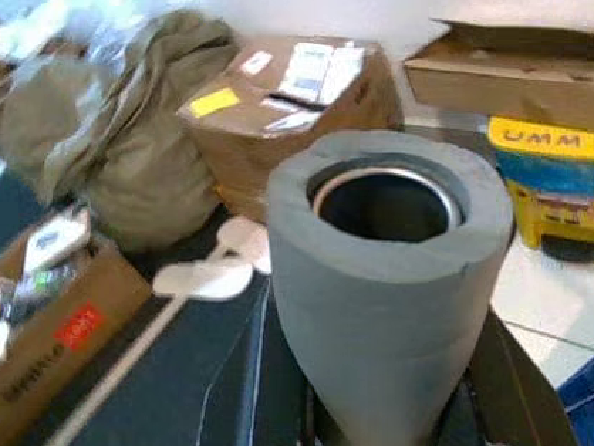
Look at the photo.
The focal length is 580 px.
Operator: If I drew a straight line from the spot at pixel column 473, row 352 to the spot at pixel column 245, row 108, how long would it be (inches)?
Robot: around 45.6 inches
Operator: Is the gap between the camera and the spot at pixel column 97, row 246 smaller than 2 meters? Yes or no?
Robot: yes
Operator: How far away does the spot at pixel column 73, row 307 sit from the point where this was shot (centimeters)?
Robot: around 121.9 centimeters
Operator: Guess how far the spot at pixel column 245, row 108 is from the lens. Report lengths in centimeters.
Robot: around 119.6 centimeters
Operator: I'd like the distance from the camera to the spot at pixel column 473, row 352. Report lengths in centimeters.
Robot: around 7.5 centimeters
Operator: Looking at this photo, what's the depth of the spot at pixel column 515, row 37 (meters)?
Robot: around 0.910 meters
